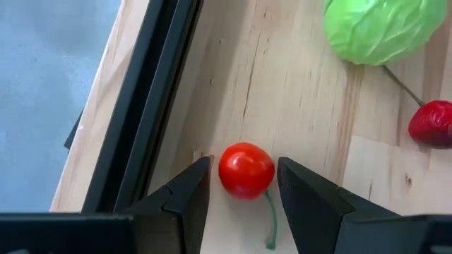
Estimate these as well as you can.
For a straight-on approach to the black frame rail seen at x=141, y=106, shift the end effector 48mm to the left and 30mm up.
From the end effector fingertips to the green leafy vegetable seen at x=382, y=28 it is 81mm.
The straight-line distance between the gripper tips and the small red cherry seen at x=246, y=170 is 14mm.
